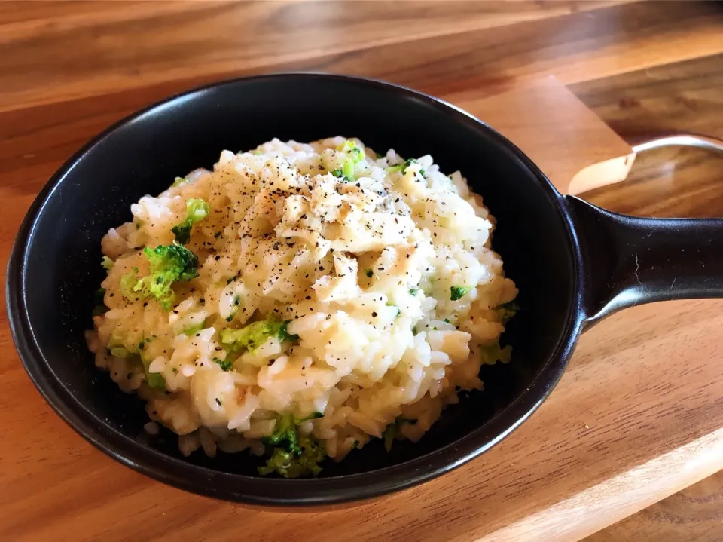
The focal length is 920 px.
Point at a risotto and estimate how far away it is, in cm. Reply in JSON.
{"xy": [300, 303], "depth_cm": 28.1}
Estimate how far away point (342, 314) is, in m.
0.27
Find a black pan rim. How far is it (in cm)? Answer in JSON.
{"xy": [258, 484], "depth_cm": 24.2}
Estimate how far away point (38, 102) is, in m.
0.41
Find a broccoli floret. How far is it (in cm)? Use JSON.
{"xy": [161, 274], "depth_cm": 28.5}
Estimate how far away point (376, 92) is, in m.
0.34
